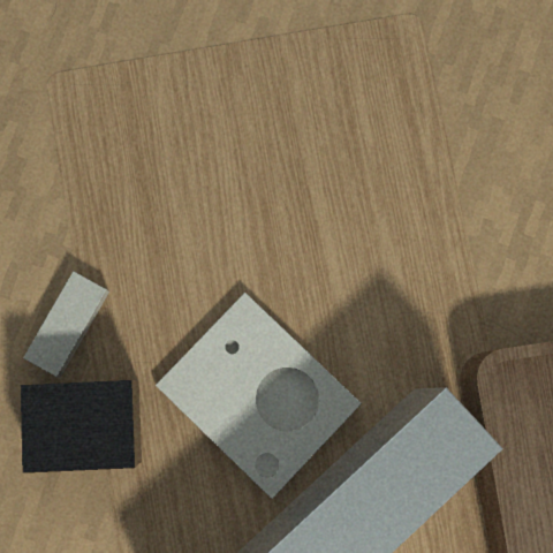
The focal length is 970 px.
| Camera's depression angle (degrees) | 82 degrees |
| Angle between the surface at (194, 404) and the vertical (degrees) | 90 degrees |
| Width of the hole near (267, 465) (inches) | 0.7 inches |
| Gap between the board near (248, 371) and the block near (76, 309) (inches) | 2.6 inches |
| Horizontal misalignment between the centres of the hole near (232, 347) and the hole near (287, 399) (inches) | 2.2 inches |
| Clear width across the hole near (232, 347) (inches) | 0.4 inches |
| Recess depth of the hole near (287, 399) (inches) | 0.4 inches |
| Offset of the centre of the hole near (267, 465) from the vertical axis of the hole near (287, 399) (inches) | 2.0 inches |
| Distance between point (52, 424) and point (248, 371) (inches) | 5.9 inches |
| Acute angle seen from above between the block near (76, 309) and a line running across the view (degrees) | 62 degrees |
